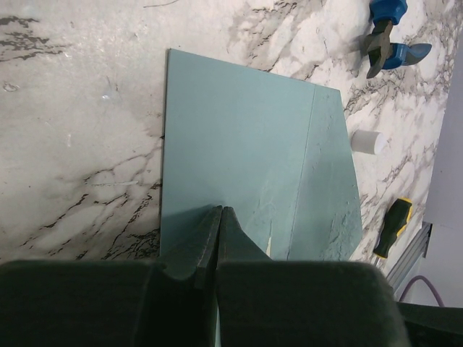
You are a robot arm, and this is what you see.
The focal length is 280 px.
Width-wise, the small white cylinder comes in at 1.8 centimeters.
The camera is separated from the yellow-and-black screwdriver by 36.5 centimeters.
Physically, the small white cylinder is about 2.9 centimeters in length.
